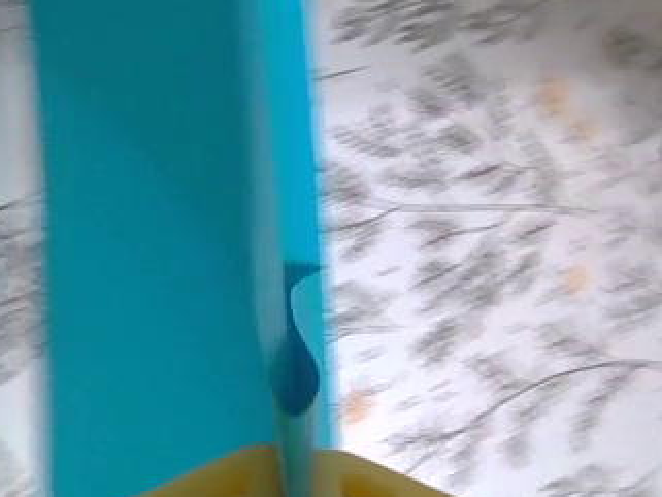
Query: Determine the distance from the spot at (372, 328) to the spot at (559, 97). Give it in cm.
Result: roughly 11.1 cm
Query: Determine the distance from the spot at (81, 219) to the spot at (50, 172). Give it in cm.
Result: roughly 2.0 cm
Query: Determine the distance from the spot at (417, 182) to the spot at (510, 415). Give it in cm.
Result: roughly 9.1 cm
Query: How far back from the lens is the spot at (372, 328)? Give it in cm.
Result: roughly 26.3 cm
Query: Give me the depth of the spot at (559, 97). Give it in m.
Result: roughly 0.294 m
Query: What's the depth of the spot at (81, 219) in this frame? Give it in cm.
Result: roughly 19.9 cm
